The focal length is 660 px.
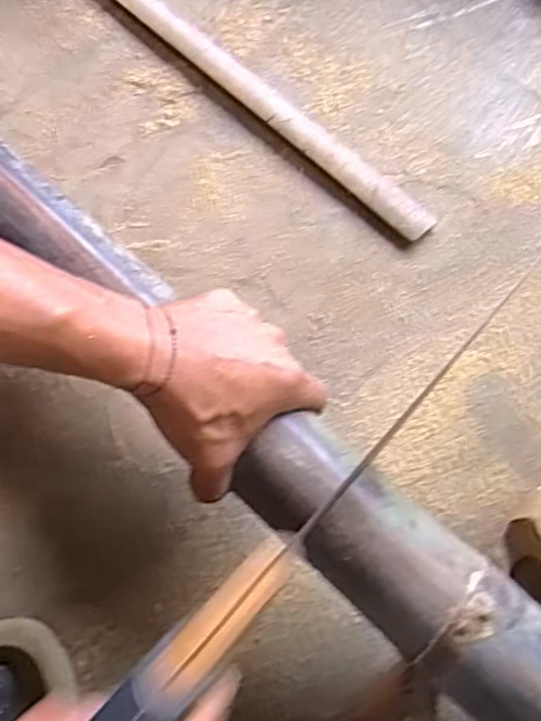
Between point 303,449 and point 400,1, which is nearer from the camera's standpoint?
point 303,449

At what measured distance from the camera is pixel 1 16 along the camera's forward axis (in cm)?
57.9

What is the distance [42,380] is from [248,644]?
235 millimetres

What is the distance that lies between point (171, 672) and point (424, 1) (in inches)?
22.34

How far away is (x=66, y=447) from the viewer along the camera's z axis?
1.597 ft

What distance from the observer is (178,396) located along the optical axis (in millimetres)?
324

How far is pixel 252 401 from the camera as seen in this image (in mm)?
352

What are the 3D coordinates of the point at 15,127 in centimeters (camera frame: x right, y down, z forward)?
(-22.3, -20.3, 55.0)

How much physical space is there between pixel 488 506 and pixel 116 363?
290 millimetres

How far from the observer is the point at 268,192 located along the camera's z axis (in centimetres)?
53.1

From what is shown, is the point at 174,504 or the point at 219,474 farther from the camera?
the point at 174,504

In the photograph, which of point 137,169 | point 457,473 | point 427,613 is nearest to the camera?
point 427,613

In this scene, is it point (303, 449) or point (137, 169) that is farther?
point (137, 169)

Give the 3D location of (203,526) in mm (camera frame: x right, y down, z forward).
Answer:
(-47, 114, 472)

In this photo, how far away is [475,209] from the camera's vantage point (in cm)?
52.4

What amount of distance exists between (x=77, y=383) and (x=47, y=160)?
0.650 ft

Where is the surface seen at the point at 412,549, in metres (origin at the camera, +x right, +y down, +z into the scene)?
(0.072, 0.096, 0.354)

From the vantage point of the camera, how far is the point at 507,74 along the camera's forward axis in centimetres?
55.4

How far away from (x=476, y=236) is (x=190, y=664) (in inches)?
14.84

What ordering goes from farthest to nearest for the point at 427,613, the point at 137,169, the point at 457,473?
the point at 137,169 > the point at 457,473 > the point at 427,613

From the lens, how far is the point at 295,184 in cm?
53.3

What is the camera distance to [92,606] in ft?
1.503

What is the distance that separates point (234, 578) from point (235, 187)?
1.083ft
